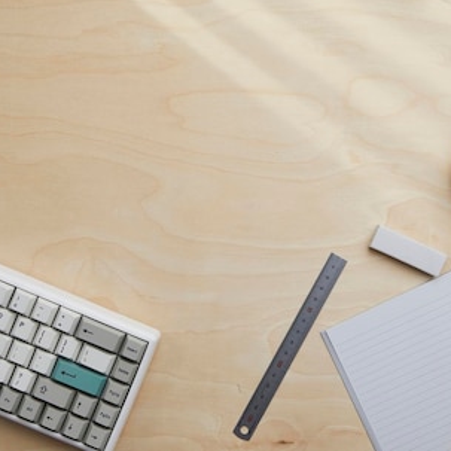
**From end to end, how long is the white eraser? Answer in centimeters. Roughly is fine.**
~6 cm

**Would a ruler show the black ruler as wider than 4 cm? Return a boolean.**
false

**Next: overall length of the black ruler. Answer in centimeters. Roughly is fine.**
~17 cm

